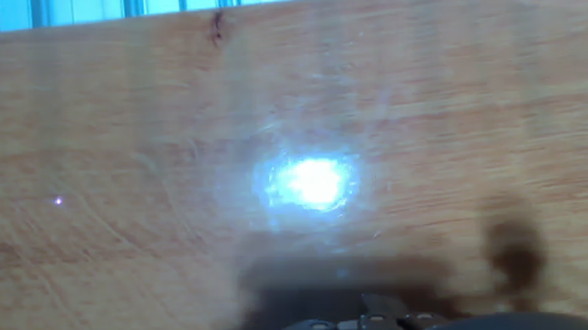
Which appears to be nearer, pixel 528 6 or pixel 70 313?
pixel 70 313

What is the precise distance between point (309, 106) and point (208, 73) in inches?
1.99

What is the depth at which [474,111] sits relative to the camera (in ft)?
0.859

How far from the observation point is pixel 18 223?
0.252m

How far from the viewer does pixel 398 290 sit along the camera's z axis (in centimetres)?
25.1

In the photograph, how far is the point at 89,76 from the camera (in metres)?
0.261

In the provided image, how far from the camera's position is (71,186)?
25.5 cm

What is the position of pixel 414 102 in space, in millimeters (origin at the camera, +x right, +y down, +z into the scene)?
(57, -29, 262)

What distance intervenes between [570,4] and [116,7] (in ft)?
0.717

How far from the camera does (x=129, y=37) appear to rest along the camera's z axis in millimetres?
264

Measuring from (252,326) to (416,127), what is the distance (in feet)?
0.394

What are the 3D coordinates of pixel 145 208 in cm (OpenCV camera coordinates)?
(-6.9, 2.0, 25.4)

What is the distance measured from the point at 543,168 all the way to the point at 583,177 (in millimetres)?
19

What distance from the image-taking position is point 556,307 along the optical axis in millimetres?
252

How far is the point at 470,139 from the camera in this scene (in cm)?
26.0

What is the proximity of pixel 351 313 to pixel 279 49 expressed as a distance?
0.128m

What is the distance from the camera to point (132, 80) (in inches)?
10.29

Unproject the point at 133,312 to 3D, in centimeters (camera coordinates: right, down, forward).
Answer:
(-7.3, 6.7, 24.8)

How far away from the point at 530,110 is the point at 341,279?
119 millimetres
